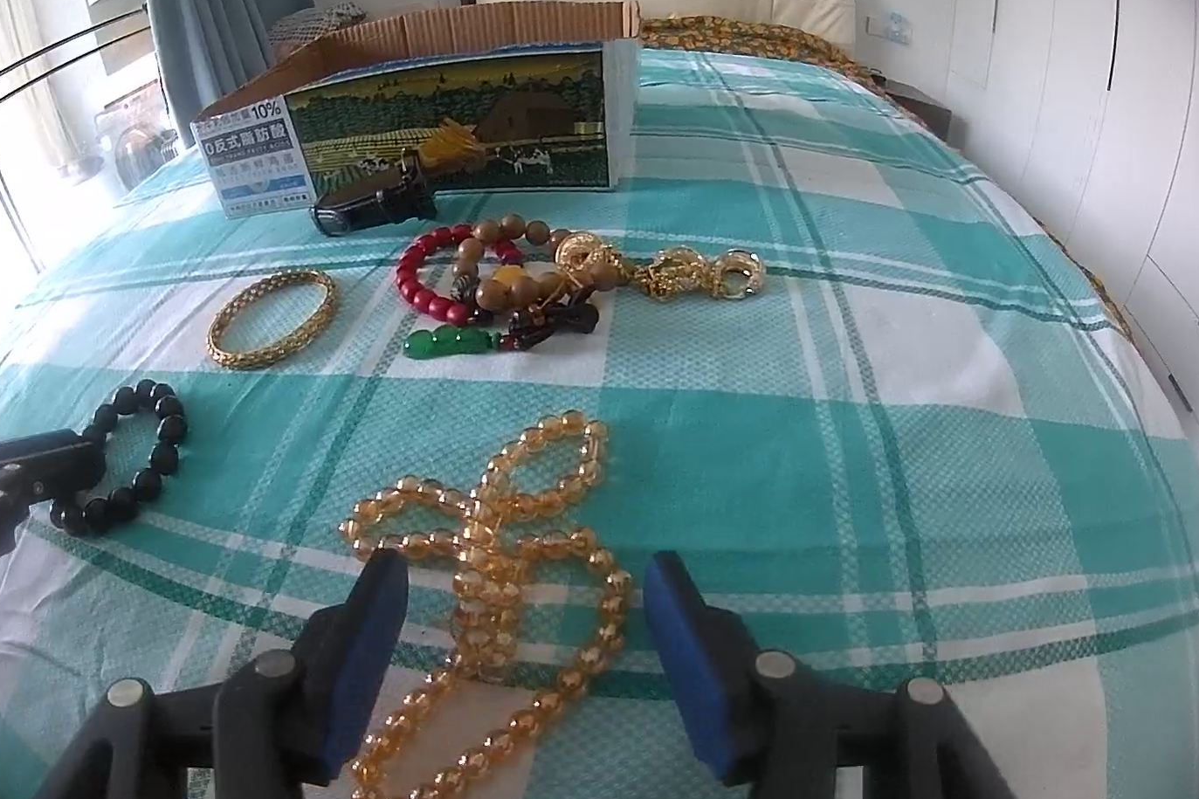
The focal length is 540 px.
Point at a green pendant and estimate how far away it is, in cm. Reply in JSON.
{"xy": [446, 342], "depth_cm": 19.4}
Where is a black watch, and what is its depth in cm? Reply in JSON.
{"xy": [359, 204], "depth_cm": 25.4}
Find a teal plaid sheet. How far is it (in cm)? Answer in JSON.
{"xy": [917, 457], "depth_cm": 13.9}
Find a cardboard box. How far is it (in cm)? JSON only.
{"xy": [524, 86], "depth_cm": 23.7}
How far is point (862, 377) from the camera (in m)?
0.166
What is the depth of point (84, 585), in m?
0.136
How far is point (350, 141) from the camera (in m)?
0.275
